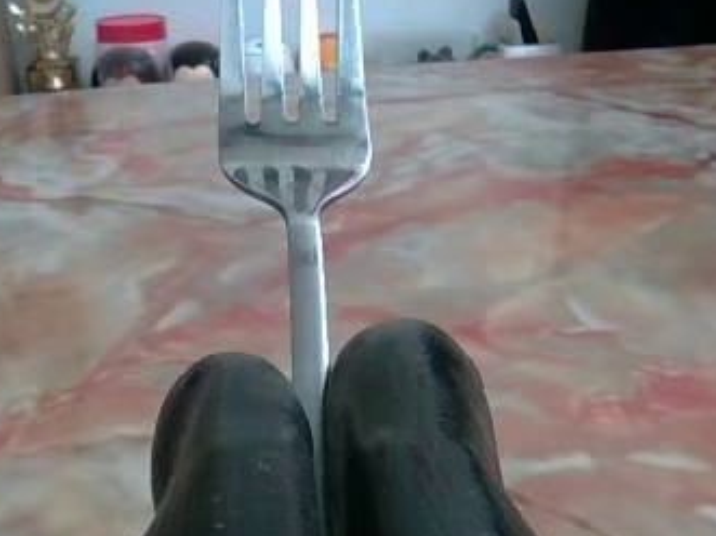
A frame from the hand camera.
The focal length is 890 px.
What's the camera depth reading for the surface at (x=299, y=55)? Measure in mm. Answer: 158
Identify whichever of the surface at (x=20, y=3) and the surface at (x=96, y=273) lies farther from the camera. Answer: surface at (x=20, y=3)
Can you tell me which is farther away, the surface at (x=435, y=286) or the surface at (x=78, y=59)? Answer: surface at (x=78, y=59)
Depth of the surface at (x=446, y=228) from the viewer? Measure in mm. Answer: 488
